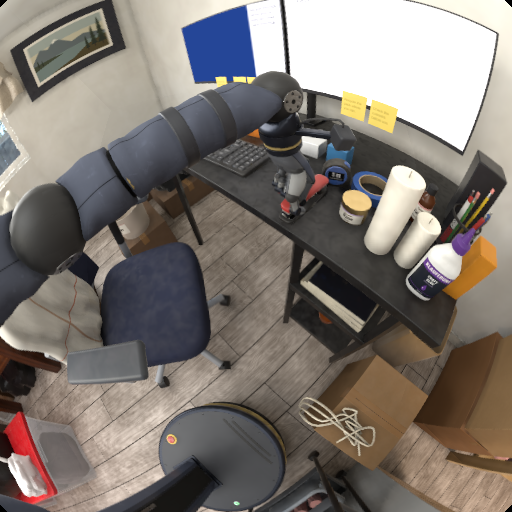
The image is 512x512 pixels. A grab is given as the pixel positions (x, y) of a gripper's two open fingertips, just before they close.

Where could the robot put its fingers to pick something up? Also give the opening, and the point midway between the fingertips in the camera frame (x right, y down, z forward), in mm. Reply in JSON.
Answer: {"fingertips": [[381, 180], [424, 204]], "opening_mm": 80, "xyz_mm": [229, -100, 270]}

